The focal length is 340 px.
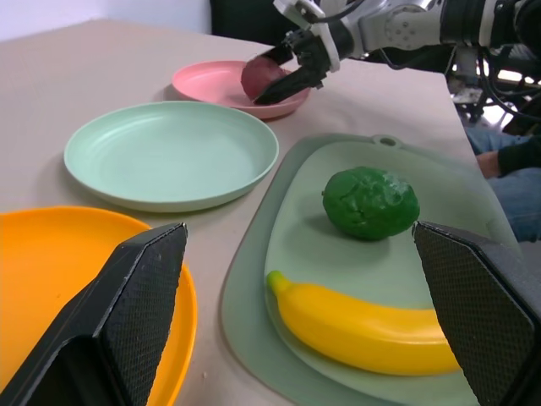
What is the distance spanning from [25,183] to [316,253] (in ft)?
0.807

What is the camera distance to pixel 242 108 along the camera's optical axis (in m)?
0.391

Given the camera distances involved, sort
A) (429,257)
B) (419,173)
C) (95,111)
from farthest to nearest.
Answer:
1. (95,111)
2. (419,173)
3. (429,257)

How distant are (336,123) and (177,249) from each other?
1.195ft

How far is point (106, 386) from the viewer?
61 millimetres

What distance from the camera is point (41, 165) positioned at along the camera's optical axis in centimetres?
29.8

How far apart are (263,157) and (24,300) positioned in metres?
0.216

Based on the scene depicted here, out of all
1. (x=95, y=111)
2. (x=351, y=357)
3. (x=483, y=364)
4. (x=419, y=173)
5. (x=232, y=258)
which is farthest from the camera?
(x=95, y=111)

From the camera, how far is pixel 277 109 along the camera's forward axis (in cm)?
40.9

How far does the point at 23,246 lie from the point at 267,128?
23.1cm

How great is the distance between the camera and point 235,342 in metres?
0.182

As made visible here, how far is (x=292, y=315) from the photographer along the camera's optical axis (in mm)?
177

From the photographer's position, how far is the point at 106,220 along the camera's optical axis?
0.748ft

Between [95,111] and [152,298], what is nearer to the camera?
[152,298]

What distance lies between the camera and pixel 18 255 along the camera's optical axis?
21.2 cm

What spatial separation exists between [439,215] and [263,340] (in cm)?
19.4

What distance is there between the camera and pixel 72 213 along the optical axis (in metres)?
0.228

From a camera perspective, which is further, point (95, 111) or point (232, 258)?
point (95, 111)

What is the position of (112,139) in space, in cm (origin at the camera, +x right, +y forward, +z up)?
(-15.9, 33.2, 6.7)

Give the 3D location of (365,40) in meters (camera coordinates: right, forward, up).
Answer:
(0.110, 0.385, 0.194)

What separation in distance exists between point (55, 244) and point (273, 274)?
147mm

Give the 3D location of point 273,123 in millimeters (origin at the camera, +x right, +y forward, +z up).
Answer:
(3, 412, 102)

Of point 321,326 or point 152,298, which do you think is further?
point 321,326
